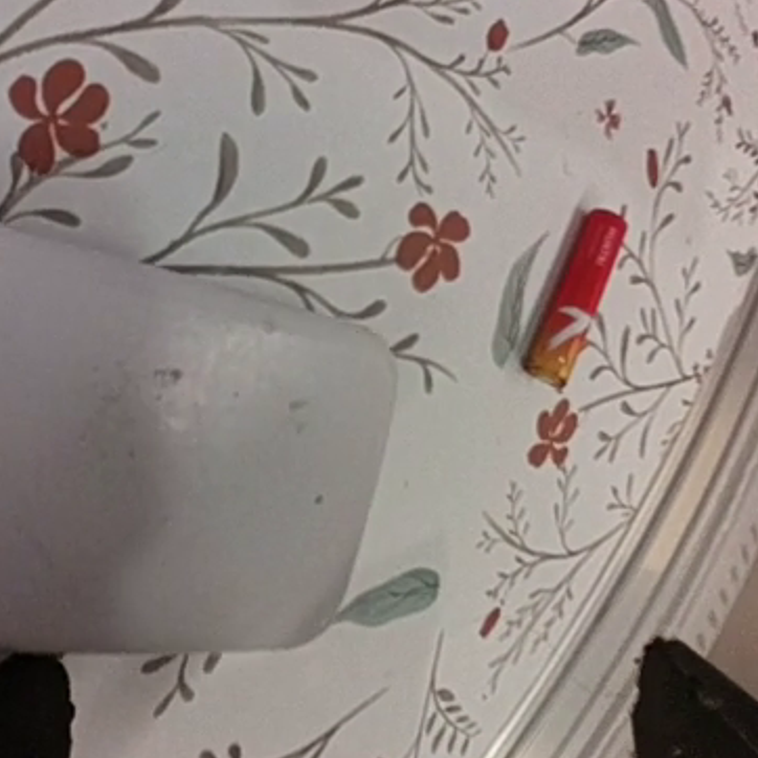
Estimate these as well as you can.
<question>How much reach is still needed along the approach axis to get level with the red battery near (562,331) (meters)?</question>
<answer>0.075</answer>
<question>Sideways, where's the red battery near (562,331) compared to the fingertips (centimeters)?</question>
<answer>right: 4.6</answer>
